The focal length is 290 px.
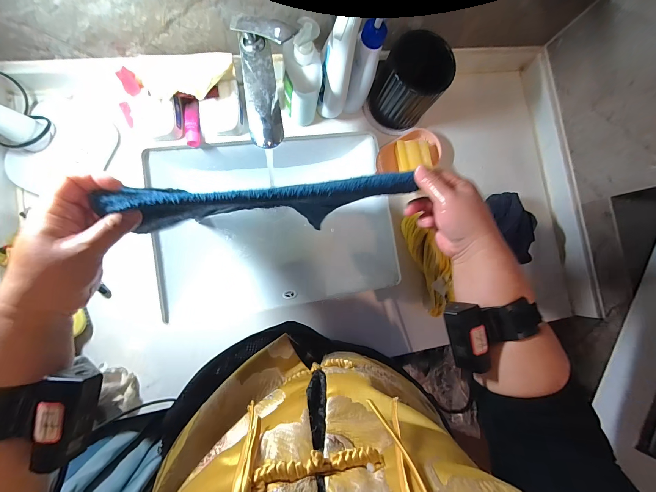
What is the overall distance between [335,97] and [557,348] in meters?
0.465

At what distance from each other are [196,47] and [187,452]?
57.9 cm

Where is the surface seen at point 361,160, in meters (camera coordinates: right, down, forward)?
(0.077, -0.198, 0.669)

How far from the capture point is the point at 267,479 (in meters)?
0.183

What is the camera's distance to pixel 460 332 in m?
0.290

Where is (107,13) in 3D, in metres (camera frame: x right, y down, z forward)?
(-0.308, -0.326, 0.406)

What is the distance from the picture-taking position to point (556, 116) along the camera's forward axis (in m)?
0.612

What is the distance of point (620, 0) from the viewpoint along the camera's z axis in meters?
0.491

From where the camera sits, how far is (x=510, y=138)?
0.634m

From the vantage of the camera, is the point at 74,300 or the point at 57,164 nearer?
the point at 74,300

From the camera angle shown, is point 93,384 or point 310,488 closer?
point 310,488

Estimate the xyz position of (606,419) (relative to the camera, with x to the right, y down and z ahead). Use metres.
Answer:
(0.454, 0.282, 0.473)

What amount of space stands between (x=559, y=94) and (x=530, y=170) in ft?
0.511

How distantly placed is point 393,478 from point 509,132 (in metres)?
0.696

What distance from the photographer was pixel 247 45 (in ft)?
1.354

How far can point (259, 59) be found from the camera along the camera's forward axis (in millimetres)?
411

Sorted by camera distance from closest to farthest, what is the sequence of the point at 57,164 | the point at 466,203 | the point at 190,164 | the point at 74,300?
the point at 74,300
the point at 466,203
the point at 57,164
the point at 190,164

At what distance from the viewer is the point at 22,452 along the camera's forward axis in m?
0.218

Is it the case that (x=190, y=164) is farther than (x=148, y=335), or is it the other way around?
(x=190, y=164)

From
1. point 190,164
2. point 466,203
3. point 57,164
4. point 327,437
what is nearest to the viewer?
point 327,437

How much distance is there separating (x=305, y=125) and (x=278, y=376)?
0.451 metres

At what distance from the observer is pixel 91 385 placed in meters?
0.227

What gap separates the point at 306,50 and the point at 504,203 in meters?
0.461
